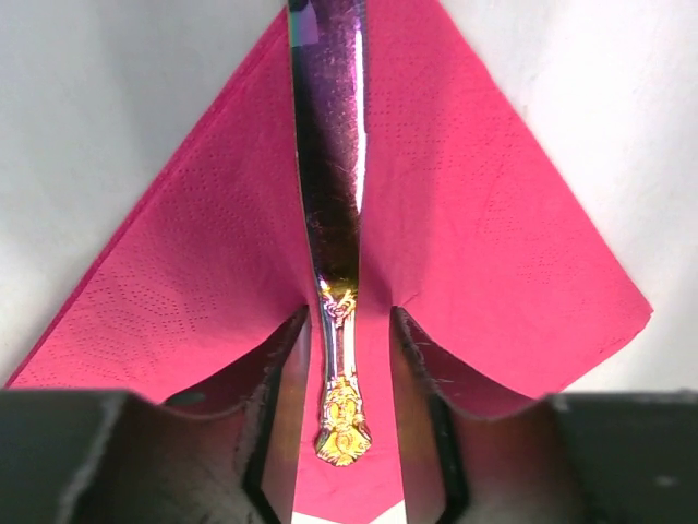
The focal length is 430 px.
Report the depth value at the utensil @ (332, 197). It's roughly 12.4 cm from the lens.
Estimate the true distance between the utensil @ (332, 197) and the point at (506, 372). It comes to 12.5 cm.
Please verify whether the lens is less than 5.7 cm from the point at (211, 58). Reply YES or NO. NO
